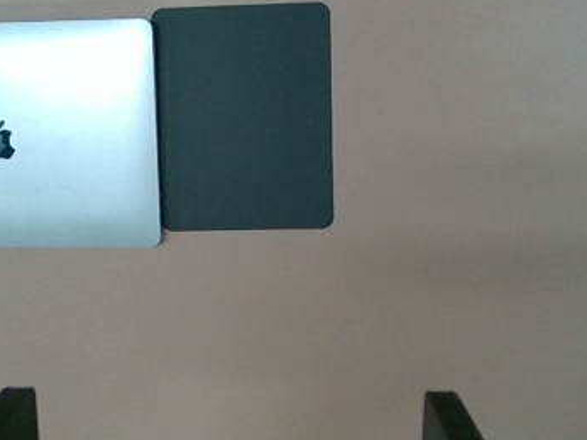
spatial distance the point at 235,24 to the point at 197,38 (mm): 38
dist the point at 197,268 to the point at 379,217 (mm): 181
camera-to-point at 574,87 distance (mm): 598
depth of the point at 197,38 (mm): 589
direct distance the point at 504,12–the point at 220,281 (mm): 362
